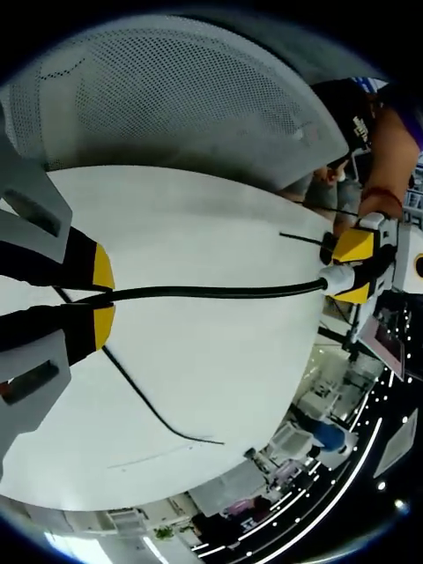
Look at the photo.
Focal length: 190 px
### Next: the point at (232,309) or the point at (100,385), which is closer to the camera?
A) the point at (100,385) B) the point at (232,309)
A) the point at (100,385)

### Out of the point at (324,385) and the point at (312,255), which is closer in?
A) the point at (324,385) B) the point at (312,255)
B) the point at (312,255)

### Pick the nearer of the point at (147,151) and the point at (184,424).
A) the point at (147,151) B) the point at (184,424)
A) the point at (147,151)

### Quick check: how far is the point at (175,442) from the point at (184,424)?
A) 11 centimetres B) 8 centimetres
B) 8 centimetres

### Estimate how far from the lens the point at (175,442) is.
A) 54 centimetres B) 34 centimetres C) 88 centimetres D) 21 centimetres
B) 34 centimetres

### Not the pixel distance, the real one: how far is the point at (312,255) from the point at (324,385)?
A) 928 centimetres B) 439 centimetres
B) 439 centimetres

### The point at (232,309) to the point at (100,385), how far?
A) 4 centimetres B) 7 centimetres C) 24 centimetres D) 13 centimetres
C) 24 centimetres

